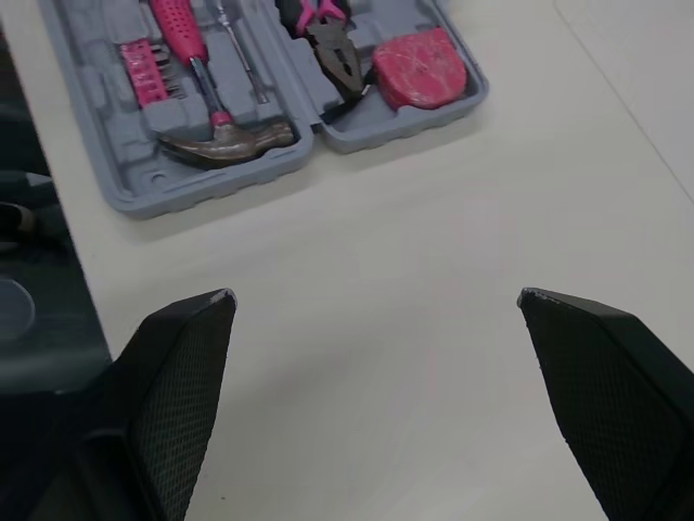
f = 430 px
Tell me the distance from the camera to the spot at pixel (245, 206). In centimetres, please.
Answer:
24.6
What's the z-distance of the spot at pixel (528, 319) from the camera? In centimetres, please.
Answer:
9.9
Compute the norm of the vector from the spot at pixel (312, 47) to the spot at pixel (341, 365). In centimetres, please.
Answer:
20.5
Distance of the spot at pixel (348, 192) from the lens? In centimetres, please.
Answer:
26.0
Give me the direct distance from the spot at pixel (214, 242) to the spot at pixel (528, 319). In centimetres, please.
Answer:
18.3
